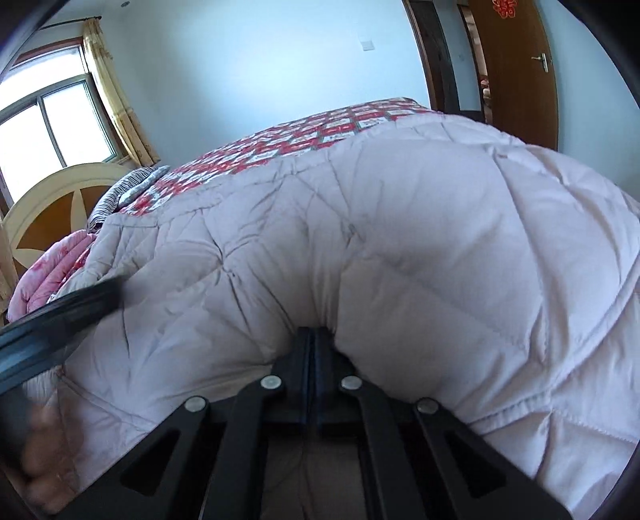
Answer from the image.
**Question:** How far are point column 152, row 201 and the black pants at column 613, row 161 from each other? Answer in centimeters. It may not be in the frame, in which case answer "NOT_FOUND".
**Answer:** NOT_FOUND

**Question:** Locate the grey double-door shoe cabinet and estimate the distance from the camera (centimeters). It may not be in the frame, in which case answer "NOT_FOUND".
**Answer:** NOT_FOUND

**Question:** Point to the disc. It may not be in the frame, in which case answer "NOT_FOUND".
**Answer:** NOT_FOUND

